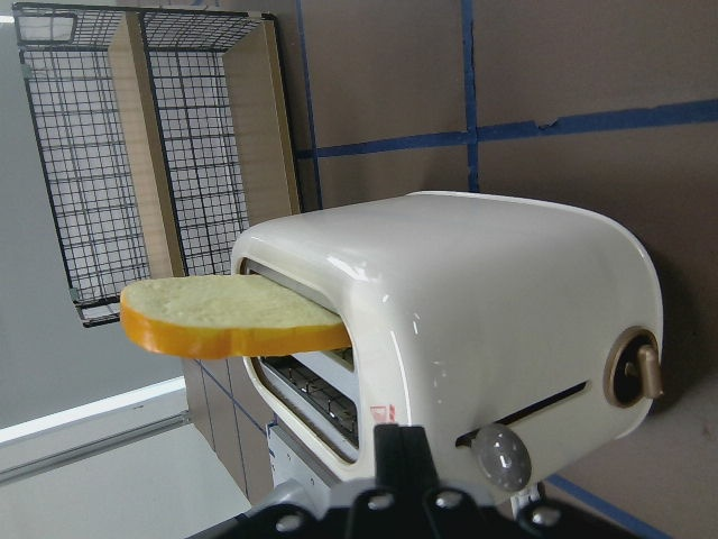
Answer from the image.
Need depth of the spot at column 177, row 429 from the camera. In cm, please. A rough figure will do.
147 centimetres.

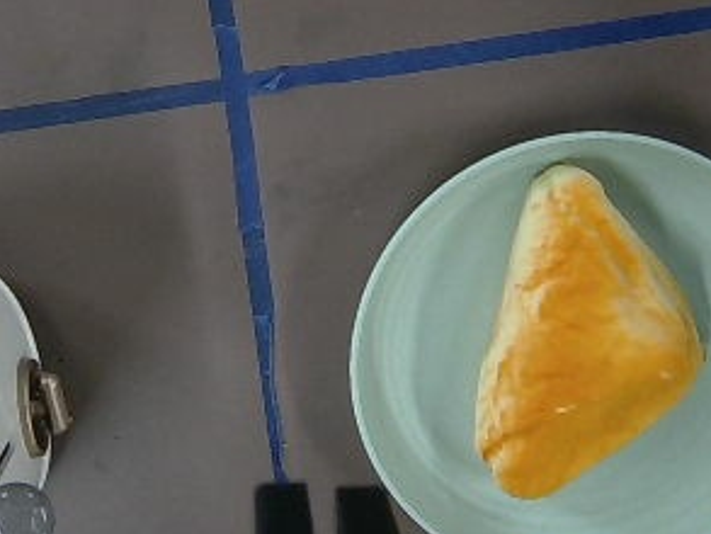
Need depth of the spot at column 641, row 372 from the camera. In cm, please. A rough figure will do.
48 centimetres.

